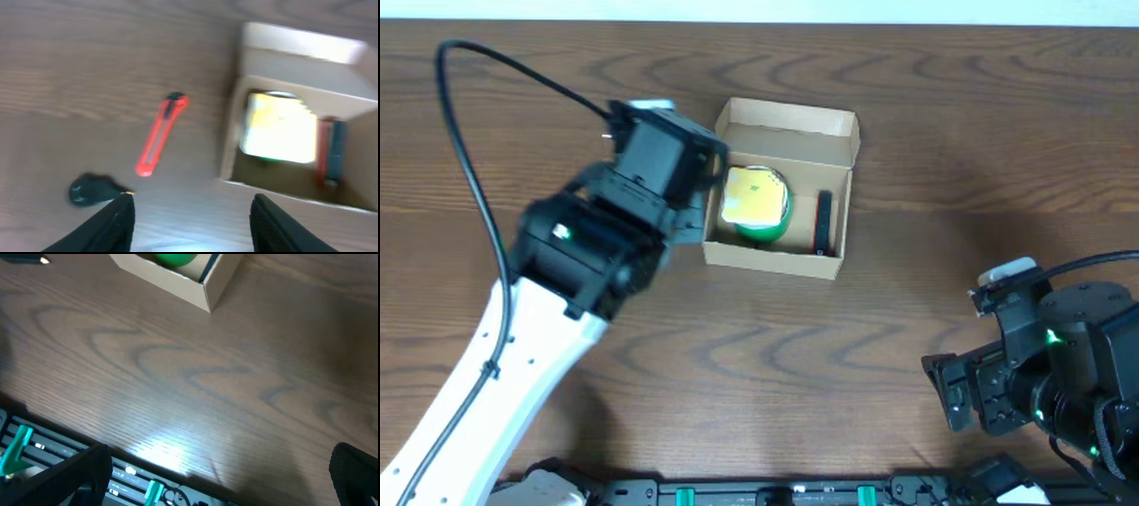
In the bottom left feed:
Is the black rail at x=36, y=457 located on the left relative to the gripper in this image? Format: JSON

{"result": true}

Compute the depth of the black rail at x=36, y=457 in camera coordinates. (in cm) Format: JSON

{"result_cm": 37.0}

